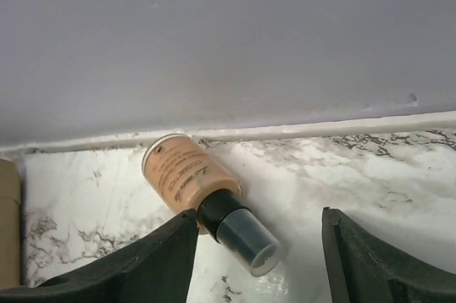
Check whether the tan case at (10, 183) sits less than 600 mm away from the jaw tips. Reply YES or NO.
YES

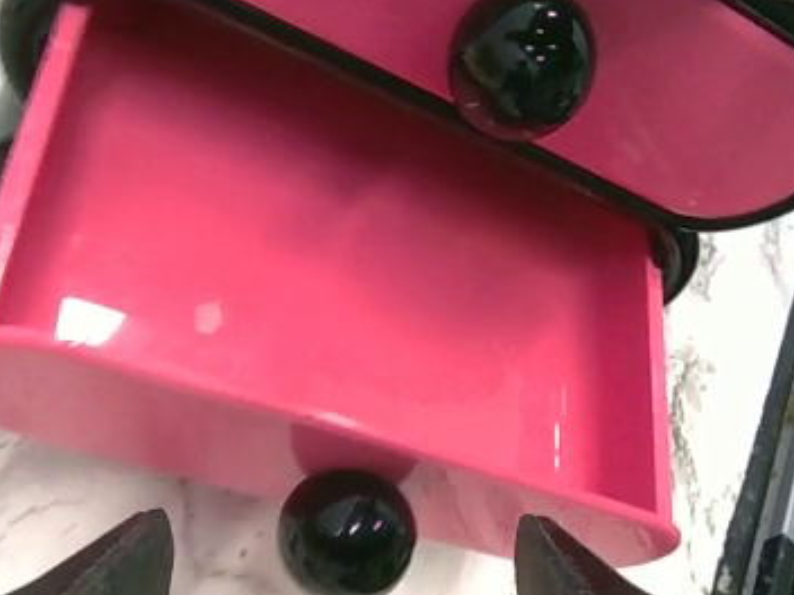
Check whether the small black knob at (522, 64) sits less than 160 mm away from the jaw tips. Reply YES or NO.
YES

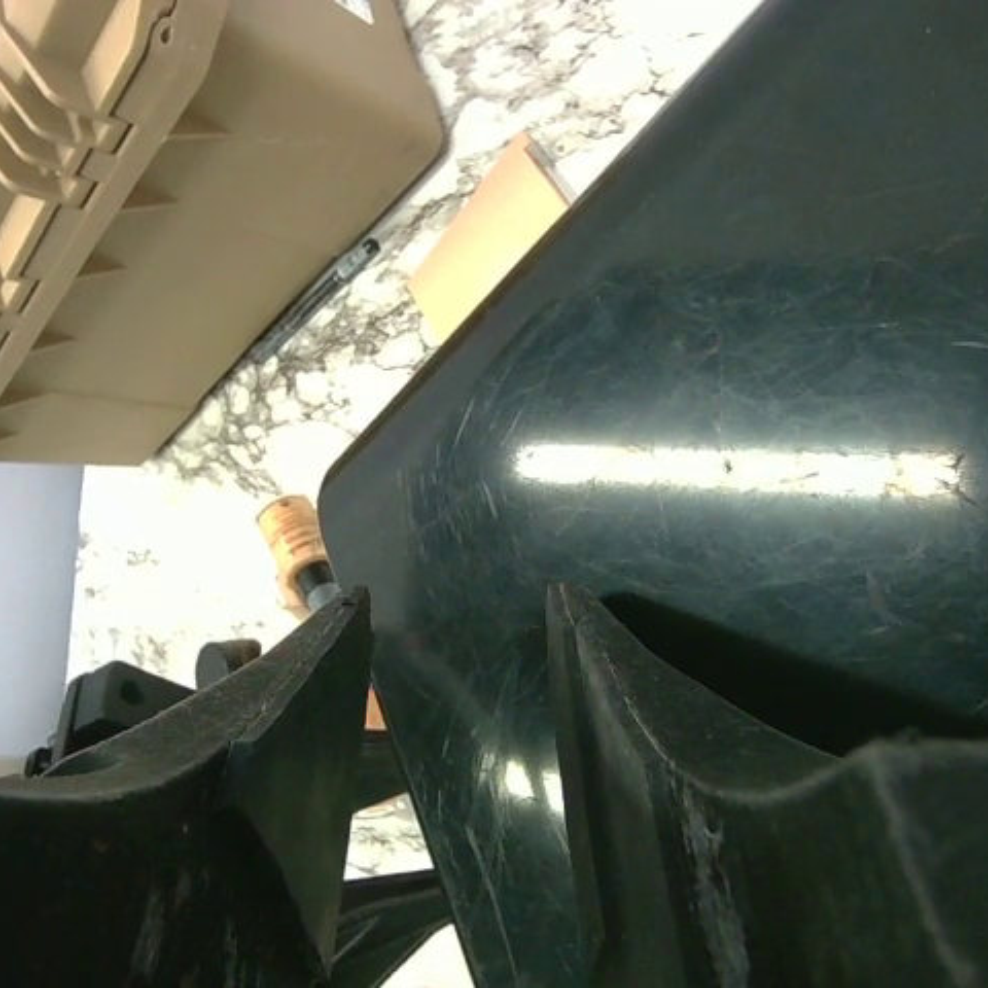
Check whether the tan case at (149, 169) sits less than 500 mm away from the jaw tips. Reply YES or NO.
YES

